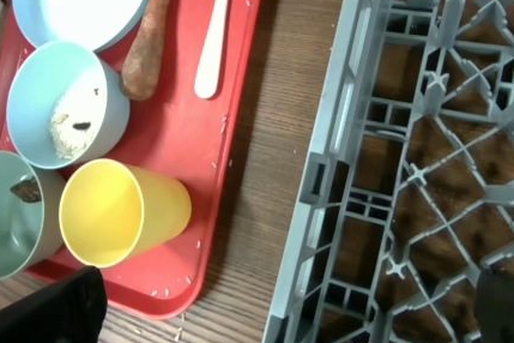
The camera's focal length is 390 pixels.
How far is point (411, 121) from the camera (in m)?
0.290
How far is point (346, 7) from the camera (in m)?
0.226
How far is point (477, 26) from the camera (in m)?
0.290
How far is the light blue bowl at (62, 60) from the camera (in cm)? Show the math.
Physical size ~ 12.0 cm
Opposite edges: (17, 72), (111, 148)
Apparent size = sqrt((111 - 17)**2 + (148 - 72)**2) = 121 px
Depth = focal length * physical size / apparent size = 390 * 12.0 / 121 = 38.7 cm
